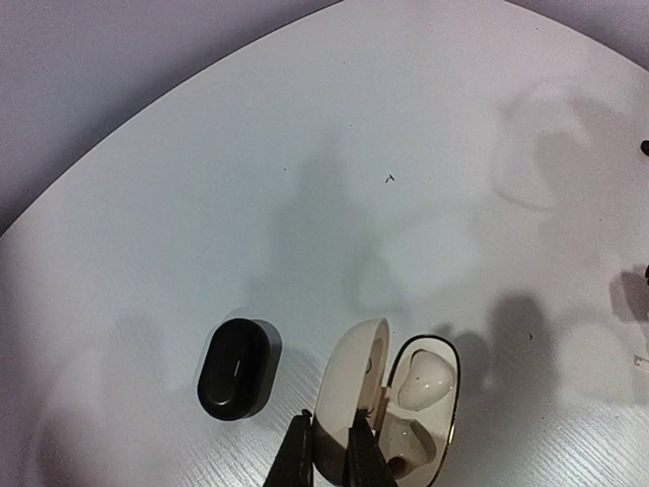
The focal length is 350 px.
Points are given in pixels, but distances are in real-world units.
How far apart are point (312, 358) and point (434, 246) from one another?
11.8cm

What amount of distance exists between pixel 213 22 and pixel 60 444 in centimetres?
55.4

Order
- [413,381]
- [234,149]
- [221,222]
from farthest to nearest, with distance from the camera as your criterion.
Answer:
[234,149], [221,222], [413,381]

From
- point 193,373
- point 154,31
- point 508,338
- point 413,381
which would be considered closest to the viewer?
point 413,381

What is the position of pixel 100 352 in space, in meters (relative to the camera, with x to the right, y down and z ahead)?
(-0.178, 0.089, 0.241)

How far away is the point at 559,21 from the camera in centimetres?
45.1

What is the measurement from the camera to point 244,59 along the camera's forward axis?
437mm

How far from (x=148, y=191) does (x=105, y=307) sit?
0.419 ft

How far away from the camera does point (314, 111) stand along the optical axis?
1.135 ft

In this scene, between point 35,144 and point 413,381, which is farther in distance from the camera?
point 35,144

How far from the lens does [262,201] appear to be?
11.52 inches

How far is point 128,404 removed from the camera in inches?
8.53

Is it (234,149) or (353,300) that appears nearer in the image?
(353,300)

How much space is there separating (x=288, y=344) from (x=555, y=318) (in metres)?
0.189

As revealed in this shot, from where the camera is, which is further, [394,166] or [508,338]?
[394,166]

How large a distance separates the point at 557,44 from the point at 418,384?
1.830ft

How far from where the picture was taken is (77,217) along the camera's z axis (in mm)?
329

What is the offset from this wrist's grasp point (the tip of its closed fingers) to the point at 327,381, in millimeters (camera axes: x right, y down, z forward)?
(1, -13, 6)

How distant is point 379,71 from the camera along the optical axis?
370 millimetres

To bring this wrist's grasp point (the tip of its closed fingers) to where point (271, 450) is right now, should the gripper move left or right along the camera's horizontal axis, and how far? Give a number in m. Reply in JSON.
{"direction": "left", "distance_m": 0.030}

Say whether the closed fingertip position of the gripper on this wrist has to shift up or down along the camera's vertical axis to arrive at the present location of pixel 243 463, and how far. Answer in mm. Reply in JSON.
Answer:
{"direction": "down", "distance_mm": 85}

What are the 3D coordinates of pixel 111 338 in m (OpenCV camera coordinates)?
(-0.170, 0.078, 0.247)

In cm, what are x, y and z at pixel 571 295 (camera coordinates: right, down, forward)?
(18.8, 3.8, 20.6)

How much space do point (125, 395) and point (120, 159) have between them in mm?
277

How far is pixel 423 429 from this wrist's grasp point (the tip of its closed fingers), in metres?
0.033

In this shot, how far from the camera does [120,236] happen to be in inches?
11.86

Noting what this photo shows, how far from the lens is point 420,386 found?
10.1cm
